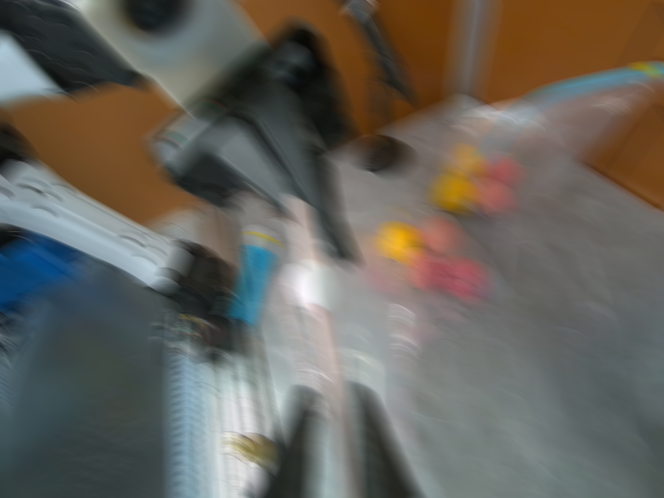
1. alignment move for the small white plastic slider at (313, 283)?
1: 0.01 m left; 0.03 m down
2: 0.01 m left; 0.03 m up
2
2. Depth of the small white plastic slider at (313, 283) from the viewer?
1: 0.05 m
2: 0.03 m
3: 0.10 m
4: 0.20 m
3
